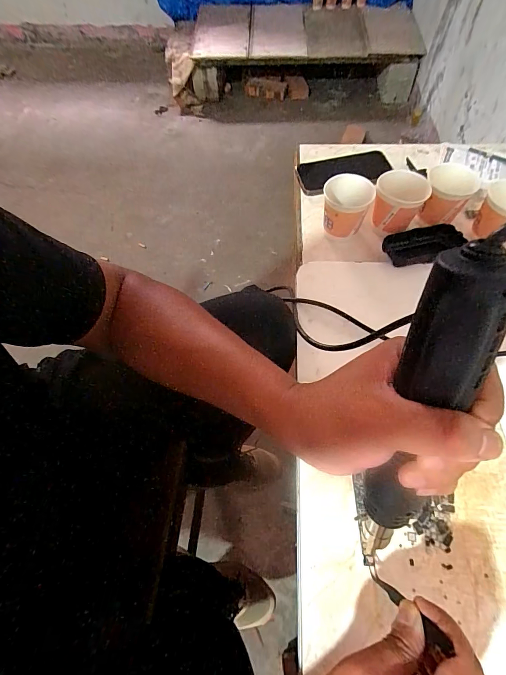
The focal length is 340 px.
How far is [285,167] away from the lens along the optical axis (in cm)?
165.7

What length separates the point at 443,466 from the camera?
0.591 ft

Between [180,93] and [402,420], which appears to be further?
[180,93]

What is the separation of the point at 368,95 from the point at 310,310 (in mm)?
2293

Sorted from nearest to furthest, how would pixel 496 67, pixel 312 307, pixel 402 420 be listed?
pixel 402 420, pixel 312 307, pixel 496 67

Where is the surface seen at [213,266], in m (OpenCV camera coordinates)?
(-0.163, -0.294, 1.389)

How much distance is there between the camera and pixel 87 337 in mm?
340

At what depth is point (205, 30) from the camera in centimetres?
180.4

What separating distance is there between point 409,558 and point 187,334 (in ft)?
0.920

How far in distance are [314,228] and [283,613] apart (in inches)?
34.89

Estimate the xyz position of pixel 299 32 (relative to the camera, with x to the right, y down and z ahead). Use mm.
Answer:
(246, -1620, 1797)

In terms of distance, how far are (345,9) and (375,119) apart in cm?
102.5

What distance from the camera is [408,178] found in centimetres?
47.8

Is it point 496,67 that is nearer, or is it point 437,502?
point 437,502

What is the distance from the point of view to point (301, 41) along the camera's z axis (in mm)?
1781

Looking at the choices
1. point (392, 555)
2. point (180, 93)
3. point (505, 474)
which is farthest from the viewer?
point (180, 93)

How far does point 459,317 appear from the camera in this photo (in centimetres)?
13.8

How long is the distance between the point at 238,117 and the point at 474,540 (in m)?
2.291

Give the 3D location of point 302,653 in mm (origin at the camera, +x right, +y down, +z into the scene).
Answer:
(40, 256, 274)

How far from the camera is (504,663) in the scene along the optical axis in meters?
0.266

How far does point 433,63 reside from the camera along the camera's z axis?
1.631m

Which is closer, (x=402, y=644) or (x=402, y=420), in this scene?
(x=402, y=420)

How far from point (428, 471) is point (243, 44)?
7.388ft
